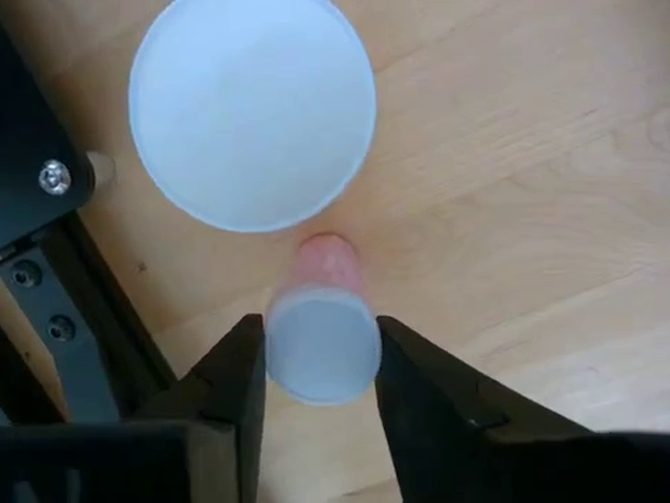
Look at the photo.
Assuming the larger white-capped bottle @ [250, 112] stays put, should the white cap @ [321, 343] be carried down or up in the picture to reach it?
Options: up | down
up
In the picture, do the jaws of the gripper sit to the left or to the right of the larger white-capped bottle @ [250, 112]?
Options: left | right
right
